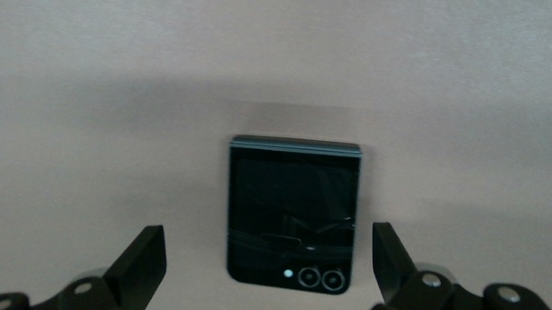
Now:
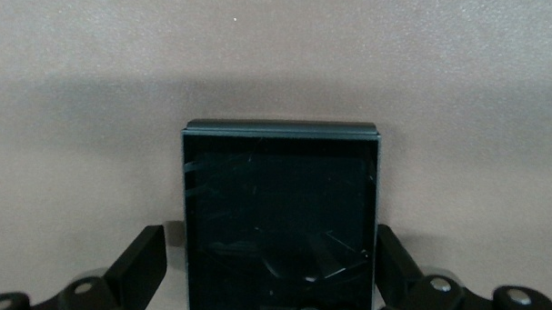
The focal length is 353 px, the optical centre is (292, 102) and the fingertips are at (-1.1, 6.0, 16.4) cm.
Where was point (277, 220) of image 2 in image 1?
[290, 206]
